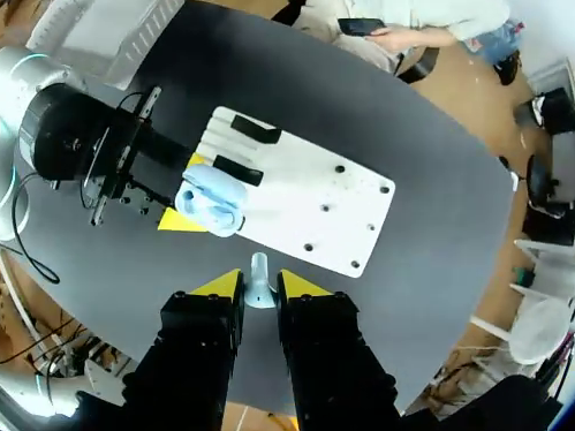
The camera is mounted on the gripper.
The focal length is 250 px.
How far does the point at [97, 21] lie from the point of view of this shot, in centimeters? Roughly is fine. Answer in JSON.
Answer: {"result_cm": 27}
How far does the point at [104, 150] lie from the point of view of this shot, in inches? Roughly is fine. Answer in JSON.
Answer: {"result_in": 6}
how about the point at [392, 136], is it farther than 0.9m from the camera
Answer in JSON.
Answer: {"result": false}
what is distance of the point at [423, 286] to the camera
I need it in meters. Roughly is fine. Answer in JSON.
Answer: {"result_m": 0.40}
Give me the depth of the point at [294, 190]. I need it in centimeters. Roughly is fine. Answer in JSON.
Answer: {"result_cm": 34}
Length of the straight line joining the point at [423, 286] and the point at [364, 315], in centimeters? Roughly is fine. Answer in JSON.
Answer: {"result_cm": 13}
